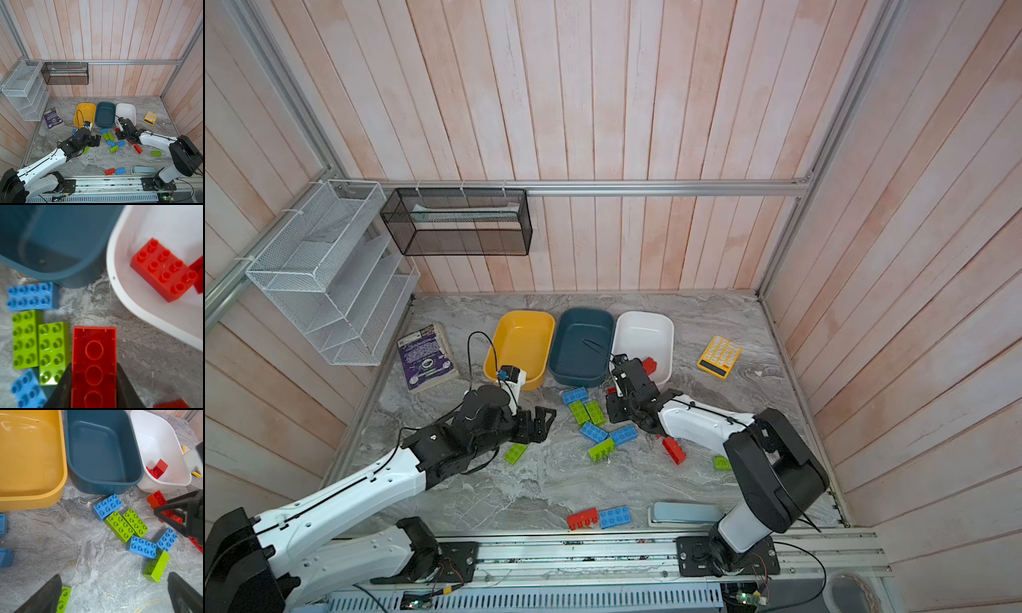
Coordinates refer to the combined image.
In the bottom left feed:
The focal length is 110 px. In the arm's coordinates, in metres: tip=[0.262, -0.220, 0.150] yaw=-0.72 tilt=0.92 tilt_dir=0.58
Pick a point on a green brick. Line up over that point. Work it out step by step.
Green brick: pixel (63, 598)
Going straight down, the gripper lands at: (89, 573)
Error right in the image: about -0.041 m
Error up in the image: about -0.034 m
Image right, in the arm's axes = (cos(yaw), sin(yaw)) = (cos(-0.72), sin(-0.72)) = (0.752, -0.659)
Image up, in the arm's axes = (-sin(yaw), cos(yaw)) = (0.659, 0.752)
Move = error right * image right + error up * image up = -0.041 * (0.752, -0.659) + (-0.034) * (0.659, 0.752) = (-0.053, 0.001) m
Target = tip + move = (0.262, -0.220) + (-0.053, 0.001) = (0.209, -0.219) m
Distance to move = sqrt((-0.053)^2 + 0.001^2) = 0.053 m
Lined up before the move (within 0.02 m)? 0.053 >= 0.02, so no
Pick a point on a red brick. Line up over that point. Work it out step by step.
Red brick: pixel (157, 499)
Going straight down, the gripper lands at: (89, 573)
Error right in the image: about 0.160 m
Error up in the image: about 0.164 m
Image right, in the arm's axes = (cos(yaw), sin(yaw)) = (cos(-0.72), sin(-0.72)) = (0.752, -0.659)
Image up, in the arm's axes = (-sin(yaw), cos(yaw)) = (0.659, 0.752)
Move = error right * image right + error up * image up = 0.160 * (0.752, -0.659) + 0.164 * (0.659, 0.752) = (0.228, 0.018) m
Target = tip + move = (0.262, -0.220) + (0.228, 0.018) = (0.490, -0.202) m
Distance to move = sqrt(0.228^2 + 0.018^2) = 0.229 m
Lined up before the move (within 0.02 m)? 0.229 >= 0.02, so no
